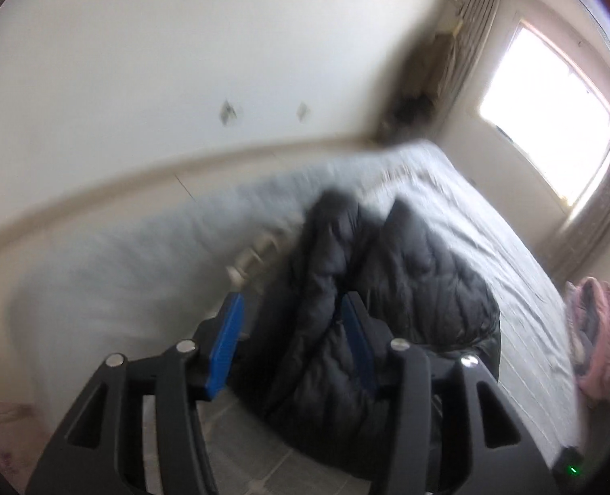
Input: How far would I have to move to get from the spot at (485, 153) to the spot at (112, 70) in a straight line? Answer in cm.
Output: 276.5 centimetres
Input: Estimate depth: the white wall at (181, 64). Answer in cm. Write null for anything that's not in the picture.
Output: 60.9 centimetres
